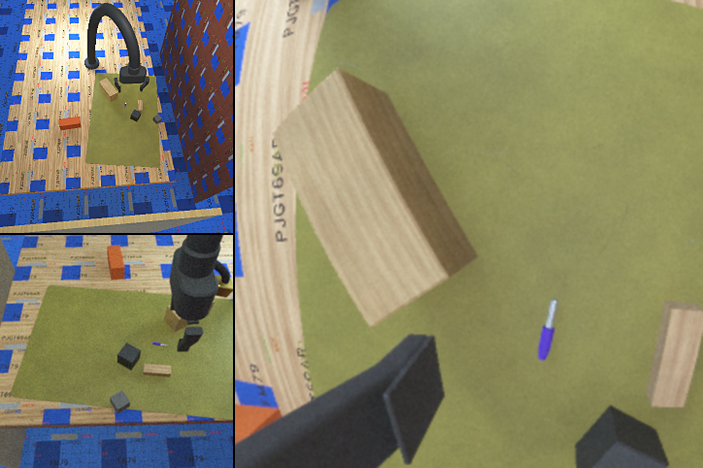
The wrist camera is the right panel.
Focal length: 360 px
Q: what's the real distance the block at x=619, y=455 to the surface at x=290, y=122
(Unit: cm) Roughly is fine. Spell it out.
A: Twenty-five centimetres.
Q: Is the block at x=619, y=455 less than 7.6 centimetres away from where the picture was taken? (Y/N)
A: N.
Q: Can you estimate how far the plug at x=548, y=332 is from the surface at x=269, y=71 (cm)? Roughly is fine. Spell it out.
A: Twenty-nine centimetres.
